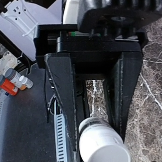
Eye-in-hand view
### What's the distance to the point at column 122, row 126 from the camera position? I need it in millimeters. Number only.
136

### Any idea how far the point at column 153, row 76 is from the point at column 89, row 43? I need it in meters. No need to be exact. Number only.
0.38

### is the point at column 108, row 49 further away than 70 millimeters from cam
Yes

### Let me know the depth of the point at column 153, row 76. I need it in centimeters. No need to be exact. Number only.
46

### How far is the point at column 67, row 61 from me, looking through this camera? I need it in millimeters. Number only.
129

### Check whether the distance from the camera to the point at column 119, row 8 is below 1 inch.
No

